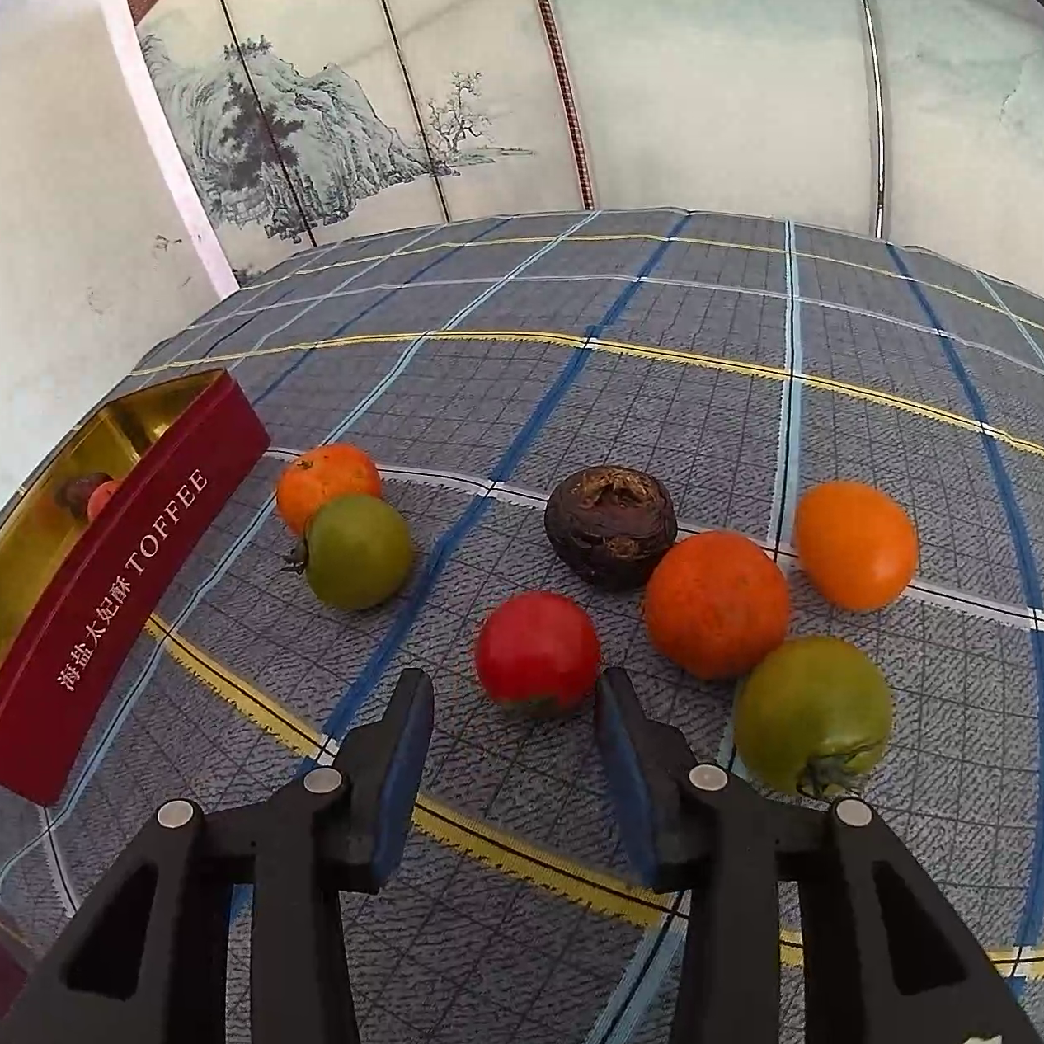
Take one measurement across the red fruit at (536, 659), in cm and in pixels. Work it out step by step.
True size ≈ 2.8 cm
Edges: (520, 709), (557, 595)
Size in the image = √((557 − 520)² + (709 − 595)²) = 120 px
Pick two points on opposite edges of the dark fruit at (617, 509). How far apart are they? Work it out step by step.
True size ≈ 3.5 cm
Edges: (575, 571), (643, 473)
Size in the image = √((643 − 575)² + (571 − 473)²) = 119 px
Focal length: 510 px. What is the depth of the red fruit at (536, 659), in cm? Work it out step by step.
Distance from the camera = focal length × true size ÷ size in the image = 510 × 2.8 ÷ 120 = 11.9 cm
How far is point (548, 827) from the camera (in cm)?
10.7
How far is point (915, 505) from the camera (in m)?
0.140
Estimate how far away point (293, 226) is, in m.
1.197
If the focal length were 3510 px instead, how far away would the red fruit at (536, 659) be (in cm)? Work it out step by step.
Distance from the camera = focal length × true size ÷ size in the image = 3510 × 2.8 ÷ 120 = 81.9 cm
